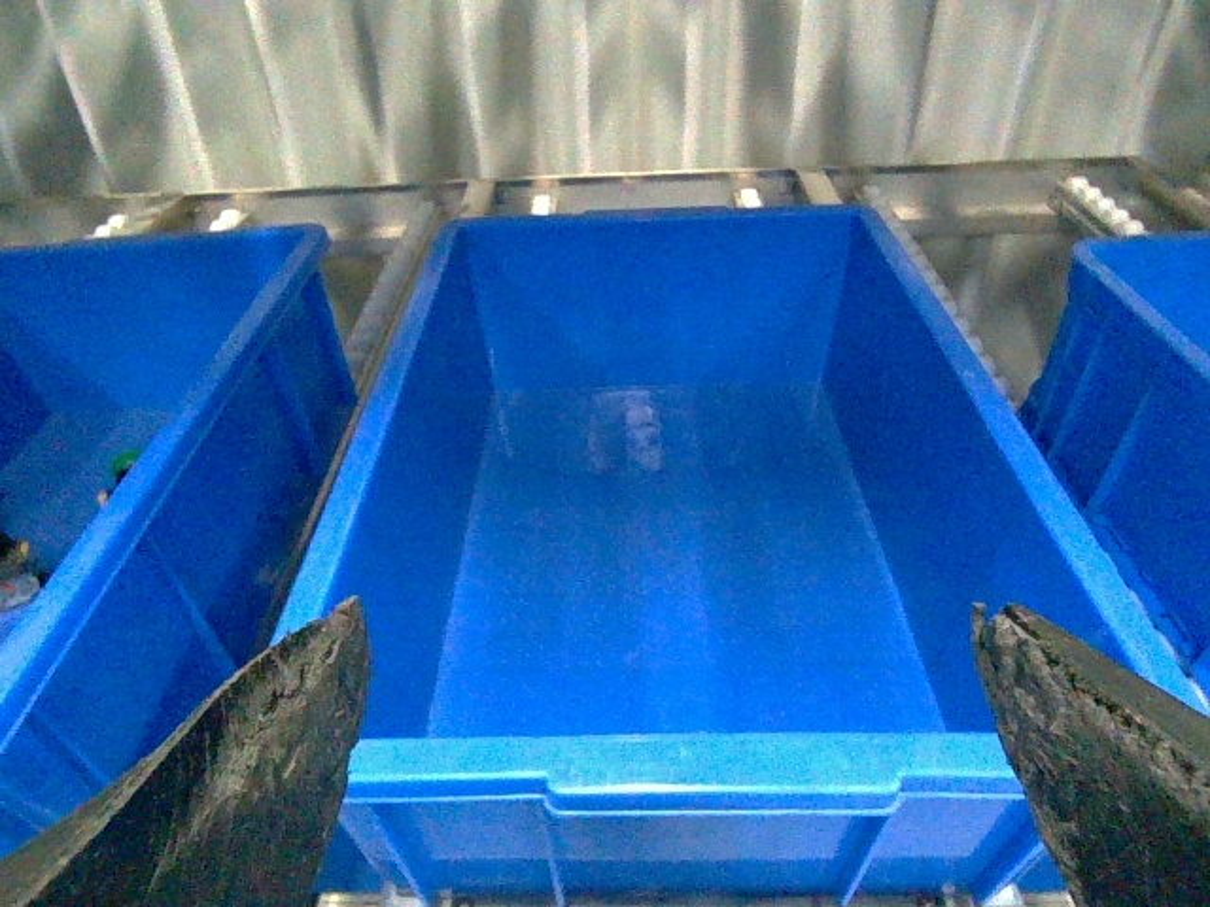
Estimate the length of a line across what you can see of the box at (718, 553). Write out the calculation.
Real size ≈ 35.0 cm
Edge pixels: (304, 559), (1100, 549)
Size in pixels = sqrt((1100 - 304)^2 + (559 - 549)^2) = 796 px
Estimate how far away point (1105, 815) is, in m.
0.077
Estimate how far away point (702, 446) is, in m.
0.667
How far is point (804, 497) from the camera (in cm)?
60.9
